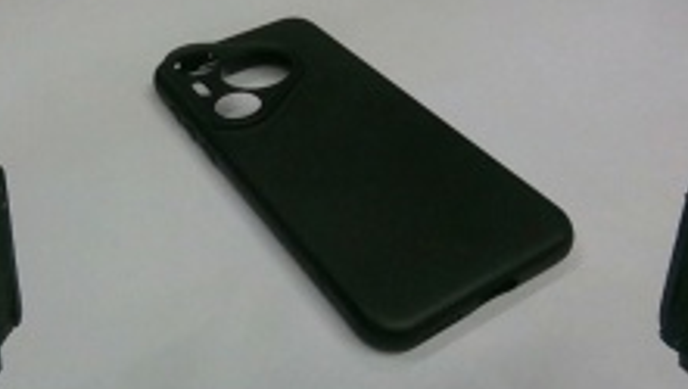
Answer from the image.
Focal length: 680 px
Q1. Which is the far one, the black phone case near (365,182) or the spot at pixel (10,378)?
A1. black phone case near (365,182)

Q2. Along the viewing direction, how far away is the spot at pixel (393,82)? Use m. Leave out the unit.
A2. 0.285

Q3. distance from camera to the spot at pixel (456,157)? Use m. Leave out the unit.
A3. 0.236

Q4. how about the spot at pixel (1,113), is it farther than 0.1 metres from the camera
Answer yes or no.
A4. yes

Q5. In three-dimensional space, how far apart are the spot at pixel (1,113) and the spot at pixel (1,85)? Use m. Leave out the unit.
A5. 0.022

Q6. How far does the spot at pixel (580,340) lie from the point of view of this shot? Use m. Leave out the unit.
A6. 0.194

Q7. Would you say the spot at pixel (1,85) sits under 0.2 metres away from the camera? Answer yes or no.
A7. no

